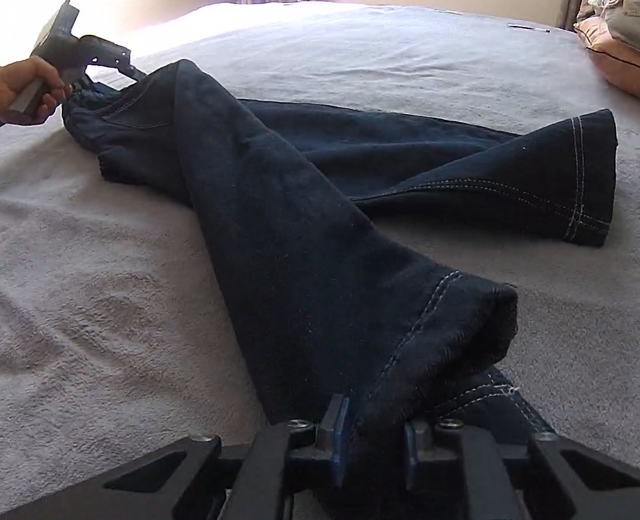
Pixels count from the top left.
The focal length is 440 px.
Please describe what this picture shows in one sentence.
A pair of dark blue trousers with pale stitching lies on a grey, blanket-like surface, with black gripper jaws at the bottom edge and a hand holding another dark device at the upper left.
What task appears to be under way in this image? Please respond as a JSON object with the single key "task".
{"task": "handling a pair of dark trousers with grippers, possibly to fold or straighten them"}
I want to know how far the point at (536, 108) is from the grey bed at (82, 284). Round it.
around 21 inches
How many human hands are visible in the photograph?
One human hand is visible.
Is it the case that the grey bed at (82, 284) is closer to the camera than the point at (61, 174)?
yes
